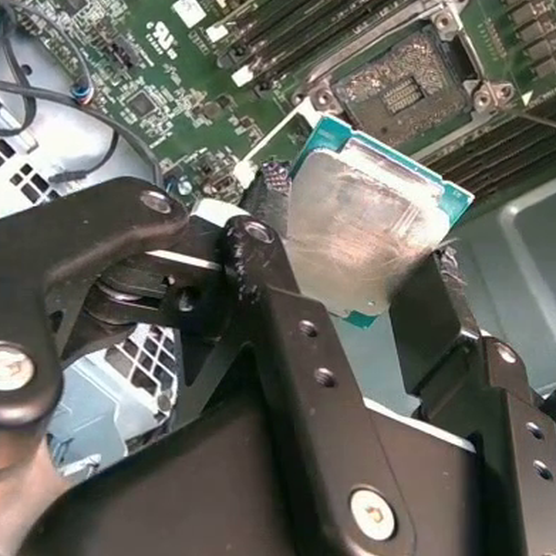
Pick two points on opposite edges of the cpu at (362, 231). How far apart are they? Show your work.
True size ≈ 3.9 cm
Edges: (288, 189), (416, 261)
Size in pixels = √((416 − 288)² + (261 − 189)²) = 147 px
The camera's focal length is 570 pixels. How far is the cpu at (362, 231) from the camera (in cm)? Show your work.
Depth = focal length × true size / size in pixels = 570 × 3.9 / 147 = 15.1 cm
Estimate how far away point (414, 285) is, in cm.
15.1
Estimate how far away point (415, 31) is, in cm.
28.0
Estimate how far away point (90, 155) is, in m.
0.34
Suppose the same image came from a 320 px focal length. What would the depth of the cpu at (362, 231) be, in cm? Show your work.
Depth = focal length × true size / size in pixels = 320 × 3.9 / 147 = 8.5 cm
